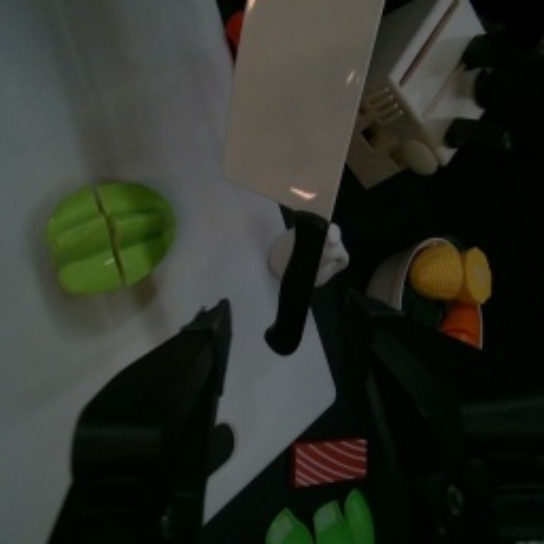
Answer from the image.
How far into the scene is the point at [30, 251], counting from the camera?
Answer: approx. 21.6 centimeters
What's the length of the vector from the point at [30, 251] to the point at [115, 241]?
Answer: approx. 6.6 centimeters
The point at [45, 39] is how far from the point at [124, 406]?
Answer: approx. 25.3 centimeters
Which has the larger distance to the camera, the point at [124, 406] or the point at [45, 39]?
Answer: the point at [45, 39]
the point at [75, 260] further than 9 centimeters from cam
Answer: yes
